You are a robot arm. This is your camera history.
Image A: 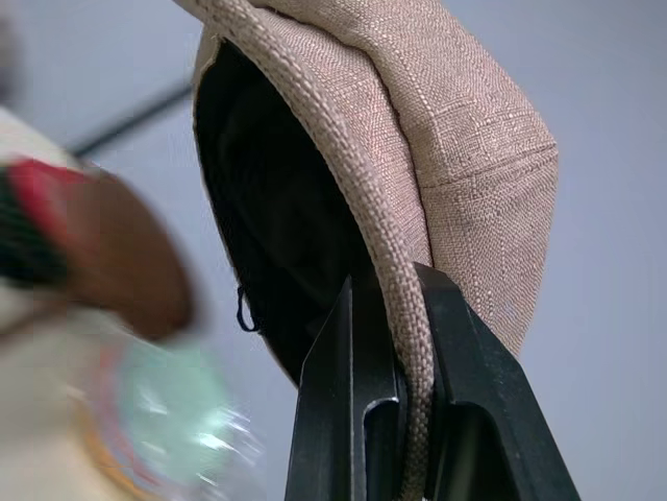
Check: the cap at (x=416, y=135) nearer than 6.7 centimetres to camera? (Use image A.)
No.

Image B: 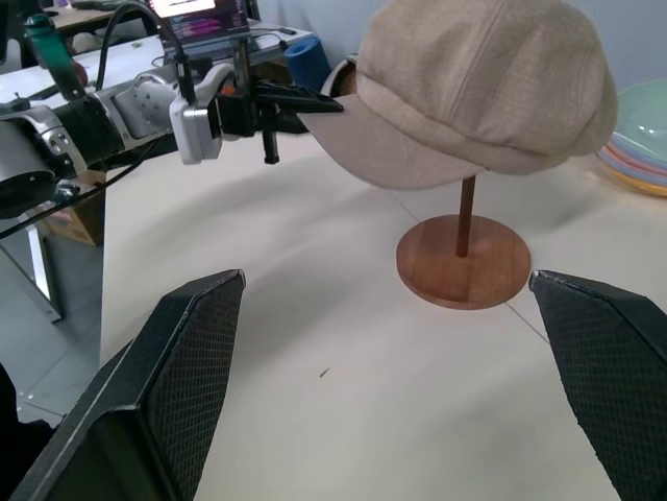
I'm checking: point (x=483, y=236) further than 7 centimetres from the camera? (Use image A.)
Yes.

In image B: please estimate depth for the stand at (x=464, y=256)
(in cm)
43.0 centimetres.

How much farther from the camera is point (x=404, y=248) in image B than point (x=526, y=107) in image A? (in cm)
34.4 centimetres.

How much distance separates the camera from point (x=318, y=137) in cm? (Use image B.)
33.3 centimetres.

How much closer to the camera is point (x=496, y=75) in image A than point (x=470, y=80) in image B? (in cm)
15.3 centimetres.

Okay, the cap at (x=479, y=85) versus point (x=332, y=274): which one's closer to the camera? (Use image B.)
The cap at (x=479, y=85).

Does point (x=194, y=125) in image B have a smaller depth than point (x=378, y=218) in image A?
No.

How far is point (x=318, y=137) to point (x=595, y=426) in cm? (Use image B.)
28.9 centimetres.

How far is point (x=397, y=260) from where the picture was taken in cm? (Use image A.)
6.6 centimetres.

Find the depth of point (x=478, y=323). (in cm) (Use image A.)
6.8 centimetres.

